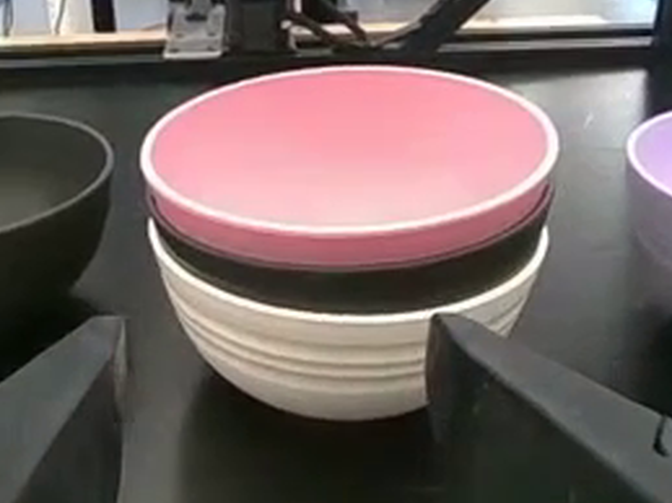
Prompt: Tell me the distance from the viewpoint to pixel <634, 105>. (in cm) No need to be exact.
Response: 67 centimeters

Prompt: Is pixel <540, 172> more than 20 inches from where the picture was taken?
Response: no

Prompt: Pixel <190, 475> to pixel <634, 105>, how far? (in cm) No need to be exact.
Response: 49 centimeters

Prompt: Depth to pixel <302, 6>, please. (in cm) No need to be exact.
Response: 76 centimeters

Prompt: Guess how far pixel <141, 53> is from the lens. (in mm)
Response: 775 millimeters

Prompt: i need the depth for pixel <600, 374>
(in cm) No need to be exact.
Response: 38 centimeters

